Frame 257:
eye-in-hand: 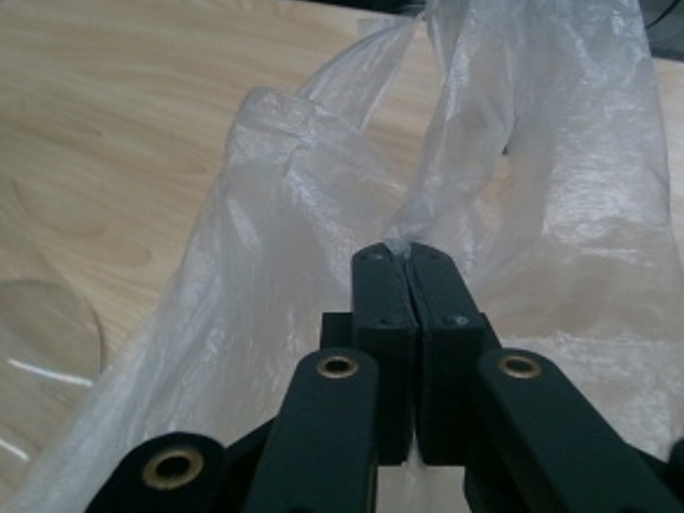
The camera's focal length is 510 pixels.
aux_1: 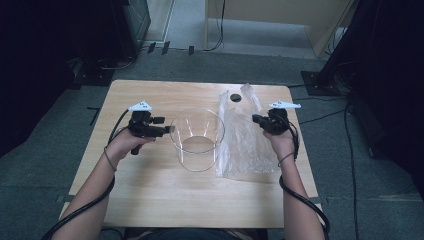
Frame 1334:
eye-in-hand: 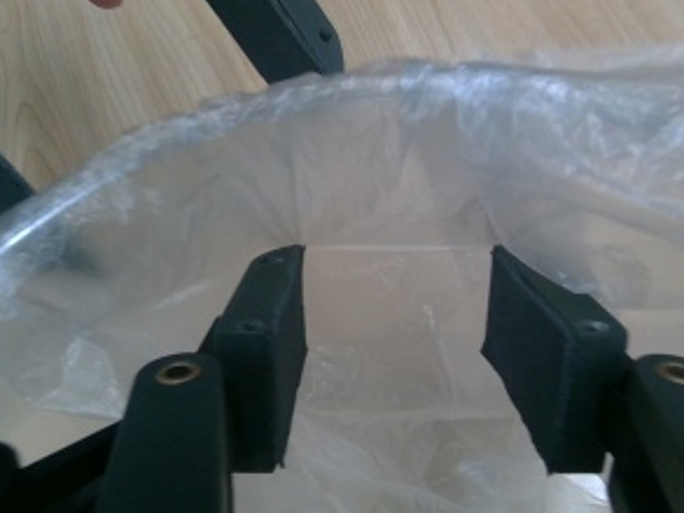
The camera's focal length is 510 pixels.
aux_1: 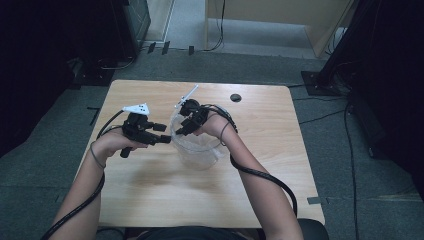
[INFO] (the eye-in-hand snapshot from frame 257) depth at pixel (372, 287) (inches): 3.5
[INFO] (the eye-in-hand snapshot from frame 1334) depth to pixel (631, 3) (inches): 9.1
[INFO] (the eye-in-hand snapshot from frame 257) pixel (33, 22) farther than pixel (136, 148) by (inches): 6.0
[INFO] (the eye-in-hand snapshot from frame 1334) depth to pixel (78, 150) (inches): 10.4
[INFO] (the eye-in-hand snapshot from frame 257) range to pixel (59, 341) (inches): 9.7
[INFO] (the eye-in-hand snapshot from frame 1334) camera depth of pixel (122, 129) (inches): 10.3
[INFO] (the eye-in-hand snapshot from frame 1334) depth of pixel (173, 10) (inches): 10.9
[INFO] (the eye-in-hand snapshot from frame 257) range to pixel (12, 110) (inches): 15.3
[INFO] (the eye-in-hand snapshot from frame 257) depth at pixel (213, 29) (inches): 16.1
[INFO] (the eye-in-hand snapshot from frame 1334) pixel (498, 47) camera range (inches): 9.3
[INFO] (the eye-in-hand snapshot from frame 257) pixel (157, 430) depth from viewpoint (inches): 8.0
